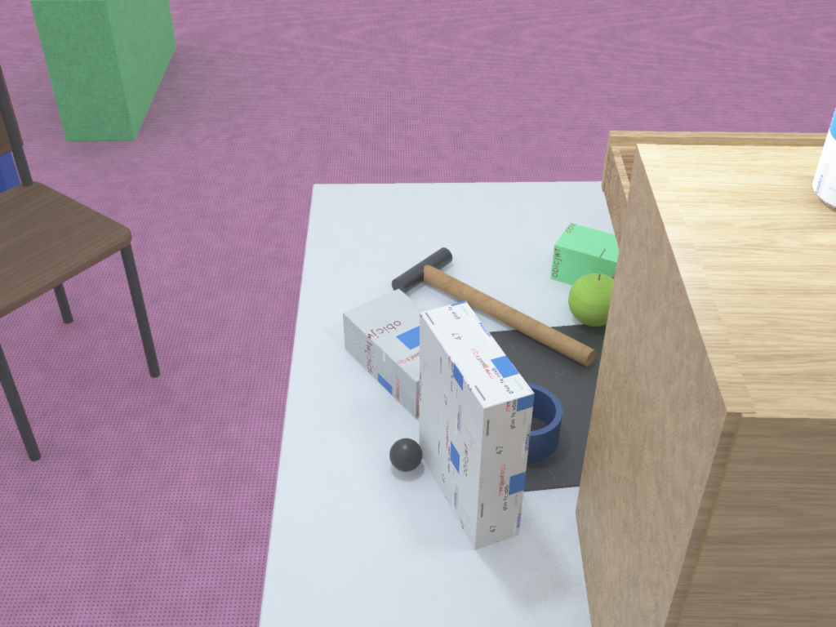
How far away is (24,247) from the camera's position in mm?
2205

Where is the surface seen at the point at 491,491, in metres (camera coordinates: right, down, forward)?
(0.077, 0.187, 0.979)

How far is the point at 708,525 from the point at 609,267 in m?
0.802

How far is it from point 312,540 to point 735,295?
0.599 meters

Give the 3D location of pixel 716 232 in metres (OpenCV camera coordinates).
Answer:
(0.216, -0.059, 0.675)

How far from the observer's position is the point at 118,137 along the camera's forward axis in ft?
11.663

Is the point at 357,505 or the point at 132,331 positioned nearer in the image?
the point at 357,505

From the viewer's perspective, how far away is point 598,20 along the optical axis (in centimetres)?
452.0

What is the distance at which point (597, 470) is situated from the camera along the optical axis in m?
0.937

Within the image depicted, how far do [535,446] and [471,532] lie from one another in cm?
14.3

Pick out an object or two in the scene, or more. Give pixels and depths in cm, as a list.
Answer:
- box (473, 422): 93.1 cm
- ball (406, 455): 109.5 cm

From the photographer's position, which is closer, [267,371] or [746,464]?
[746,464]

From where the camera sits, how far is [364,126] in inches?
144.36

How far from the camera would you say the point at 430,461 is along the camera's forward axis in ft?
3.640

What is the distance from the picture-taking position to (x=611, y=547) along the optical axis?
861mm

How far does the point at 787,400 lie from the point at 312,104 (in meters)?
3.453

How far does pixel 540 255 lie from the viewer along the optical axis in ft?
4.833

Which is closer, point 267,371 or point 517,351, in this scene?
point 517,351
